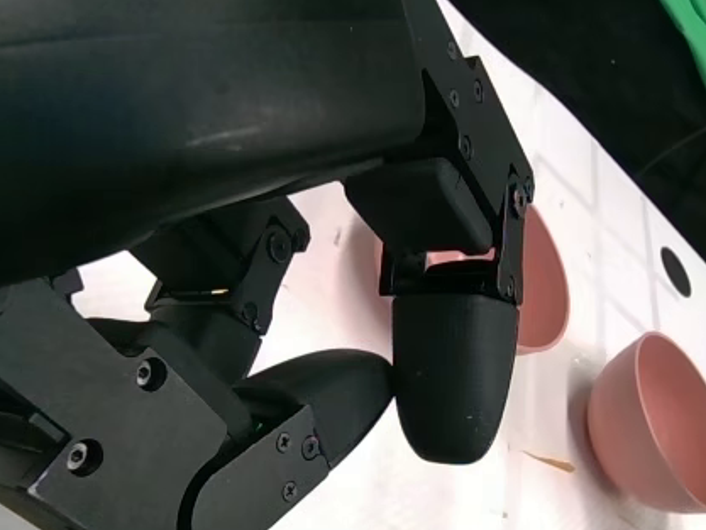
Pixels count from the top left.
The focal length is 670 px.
The spot at pixel (320, 209) and the spot at pixel (77, 486) differ in depth, and the closer of them is the spot at pixel (77, 486).
Measured from the camera, the spot at pixel (661, 300) is 23.5 inches away.
In this image, the depth of the spot at pixel (319, 307) is roughly 12.4 inches.
Straight-line distance, the spot at pixel (319, 307) to the spot at pixel (661, 300): 16.3 inches.
Comparing the spot at pixel (354, 259) with the spot at pixel (635, 320), the object at greater depth is the spot at pixel (635, 320).
The spot at pixel (68, 393) has a depth from the camera of 3.2 inches.
Measured in 3D, the distance from the spot at pixel (635, 320) to the spot at pixel (77, 486) is 20.9 inches.
